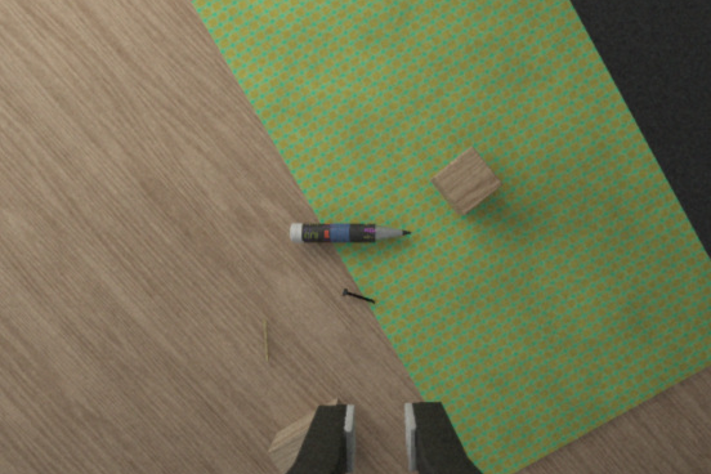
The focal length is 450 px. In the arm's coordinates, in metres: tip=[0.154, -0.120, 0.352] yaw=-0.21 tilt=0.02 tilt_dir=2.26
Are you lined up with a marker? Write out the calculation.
Marker: pixel (343, 232)
Spot straight below the gripper: (382, 275)
Gap right in the picture ~ -0.032 m
Gap up in the picture ~ 0.041 m
Picture right, in the arm's axes = (cos(yaw), sin(yaw)) = (cos(-0.21), sin(-0.21)) = (0.978, -0.208)
Picture up, in the arm's axes = (-sin(yaw), cos(yaw)) = (0.208, 0.978)
Move = gap right * picture right + gap up * picture up = -0.032 * (0.978, -0.208) + 0.041 * (0.208, 0.978) = (-0.023, 0.047) m
New position = tip + move = (0.154, -0.120) + (-0.023, 0.047) = (0.131, -0.073) m
Distance to move = sqrt((-0.023)**2 + 0.047**2) = 0.052 m
Lined up (within 0.02 m)? 0.052 >= 0.02, so no
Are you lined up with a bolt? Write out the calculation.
Bolt: pixel (354, 295)
Spot straight below the gripper: (382, 275)
Gap right in the picture ~ -0.024 m
Gap up in the picture ~ -0.016 m
Picture right, in the arm's axes = (cos(yaw), sin(yaw)) = (cos(-0.21), sin(-0.21)) = (0.978, -0.208)
Picture up, in the arm's axes = (-sin(yaw), cos(yaw)) = (0.208, 0.978)
Move = gap right * picture right + gap up * picture up = -0.024 * (0.978, -0.208) + (-0.016) * (0.208, 0.978) = (-0.027, -0.011) m
New position = tip + move = (0.154, -0.120) + (-0.027, -0.011) = (0.127, -0.131) m
Distance to move = sqrt((-0.027)**2 + (-0.011)**2) = 0.029 m
Lined up (within 0.02 m)? 0.029 >= 0.02, so no
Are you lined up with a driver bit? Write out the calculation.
Driver bit: pixel (265, 340)
Spot straight below the gripper: (382, 275)
Gap right in the picture ~ -0.106 m
Gap up in the picture ~ -0.057 m
Picture right, in the arm's axes = (cos(yaw), sin(yaw)) = (cos(-0.21), sin(-0.21)) = (0.978, -0.208)
Picture up, in the arm's axes = (-sin(yaw), cos(yaw)) = (0.208, 0.978)
Move = gap right * picture right + gap up * picture up = -0.106 * (0.978, -0.208) + (-0.057) * (0.208, 0.978) = (-0.116, -0.034) m
New position = tip + move = (0.154, -0.120) + (-0.116, -0.034) = (0.038, -0.154) m
Distance to move = sqrt((-0.116)**2 + (-0.034)**2) = 0.121 m
Lined up (within 0.02 m)? 0.121 >= 0.02, so no
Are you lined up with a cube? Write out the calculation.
Cube: pixel (466, 182)
Spot straight below the gripper: (382, 275)
Gap right in the picture ~ 0.070 m
Gap up in the picture ~ 0.080 m
Picture right, in the arm's axes = (cos(yaw), sin(yaw)) = (cos(-0.21), sin(-0.21)) = (0.978, -0.208)
Picture up, in the arm's axes = (-sin(yaw), cos(yaw)) = (0.208, 0.978)
Move = gap right * picture right + gap up * picture up = 0.070 * (0.978, -0.208) + 0.080 * (0.208, 0.978) = (0.085, 0.064) m
New position = tip + move = (0.154, -0.120) + (0.085, 0.064) = (0.239, -0.056) m
Distance to move = sqrt(0.085**2 + 0.064**2) = 0.106 m
Lined up (within 0.02 m)? 0.106 >= 0.02, so no
